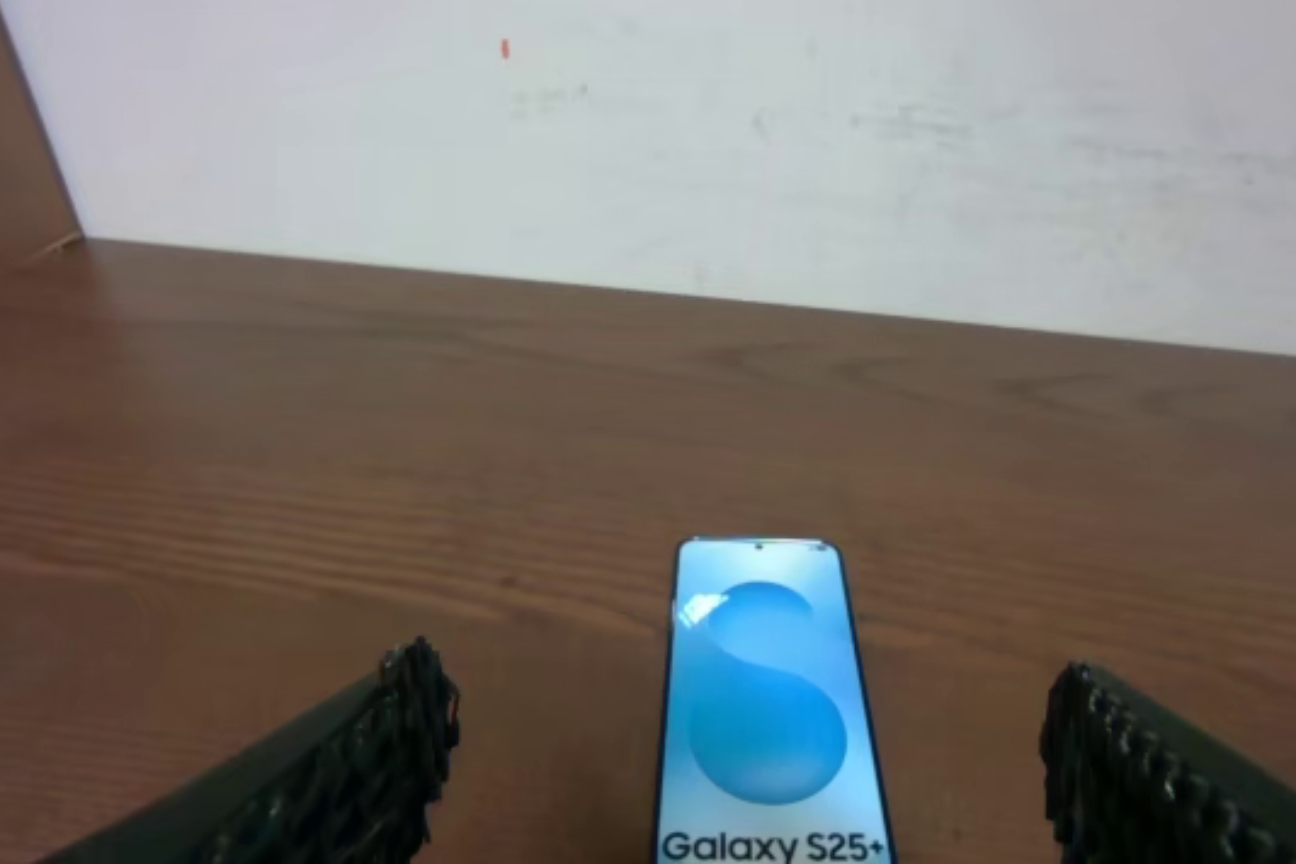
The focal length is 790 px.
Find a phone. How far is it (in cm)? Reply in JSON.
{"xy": [768, 770], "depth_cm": 26.3}
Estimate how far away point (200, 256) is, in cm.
61.6
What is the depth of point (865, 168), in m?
0.562
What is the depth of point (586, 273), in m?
0.617
